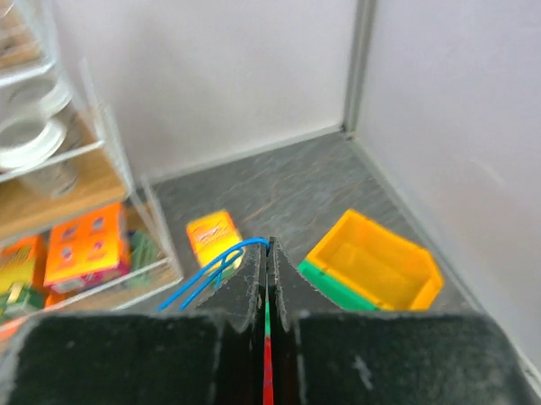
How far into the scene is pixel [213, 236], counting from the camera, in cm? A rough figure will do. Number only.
57

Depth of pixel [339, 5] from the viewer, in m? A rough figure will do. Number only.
0.63

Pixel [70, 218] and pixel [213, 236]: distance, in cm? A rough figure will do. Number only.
22

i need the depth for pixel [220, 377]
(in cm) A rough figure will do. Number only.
4

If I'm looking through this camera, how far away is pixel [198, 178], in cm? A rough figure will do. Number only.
75

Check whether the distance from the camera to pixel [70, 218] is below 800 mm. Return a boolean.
true

